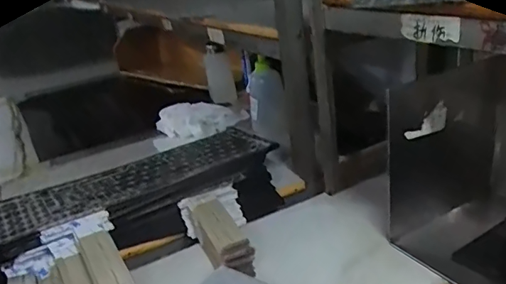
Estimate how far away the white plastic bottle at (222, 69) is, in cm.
104.7
